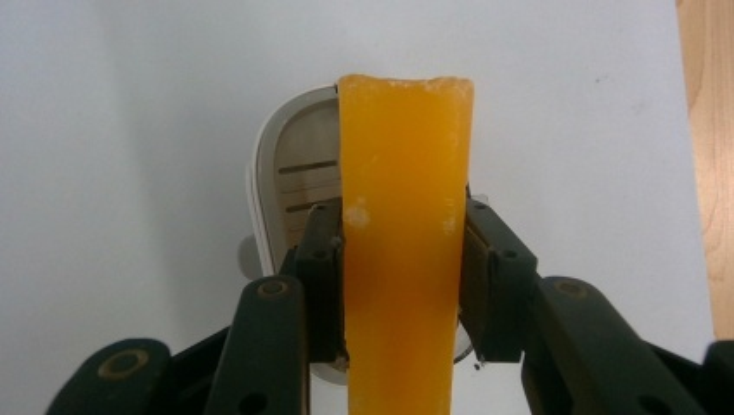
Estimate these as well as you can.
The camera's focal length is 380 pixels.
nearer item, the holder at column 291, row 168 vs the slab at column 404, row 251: the slab
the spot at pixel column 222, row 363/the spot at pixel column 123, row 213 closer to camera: the spot at pixel column 222, row 363
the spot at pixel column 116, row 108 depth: 18.6 cm
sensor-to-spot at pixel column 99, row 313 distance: 19.0 cm
